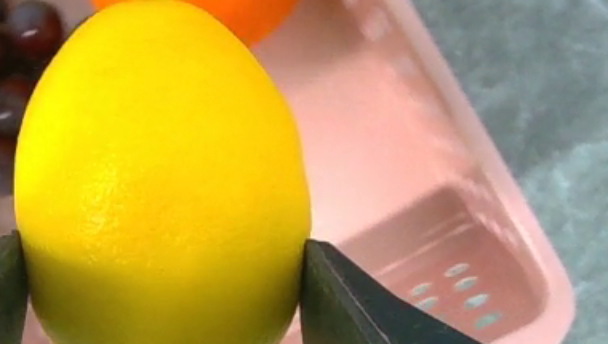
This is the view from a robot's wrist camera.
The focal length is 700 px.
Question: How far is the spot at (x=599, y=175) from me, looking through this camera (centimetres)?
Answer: 27.9 cm.

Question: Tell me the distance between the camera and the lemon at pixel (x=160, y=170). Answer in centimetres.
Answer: 11.8 cm.

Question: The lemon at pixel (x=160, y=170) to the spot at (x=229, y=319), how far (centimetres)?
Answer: 3.0 cm.

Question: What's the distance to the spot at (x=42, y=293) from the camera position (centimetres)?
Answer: 12.8 cm.

